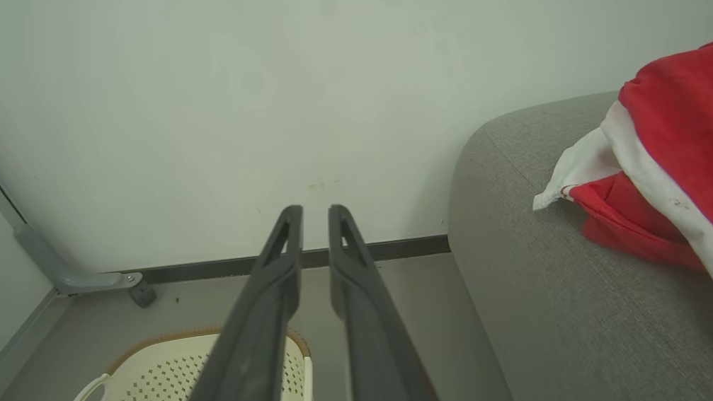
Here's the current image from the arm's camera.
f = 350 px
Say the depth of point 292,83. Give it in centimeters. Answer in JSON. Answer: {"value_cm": 58.0}
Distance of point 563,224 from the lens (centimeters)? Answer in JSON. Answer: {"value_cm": 33.4}
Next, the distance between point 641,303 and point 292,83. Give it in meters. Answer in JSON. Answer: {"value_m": 0.530}
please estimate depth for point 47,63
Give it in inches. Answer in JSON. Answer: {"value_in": 21.2}
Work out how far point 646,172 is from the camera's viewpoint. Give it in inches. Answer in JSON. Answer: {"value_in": 9.5}
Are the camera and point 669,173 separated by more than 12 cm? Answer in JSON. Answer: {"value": true}
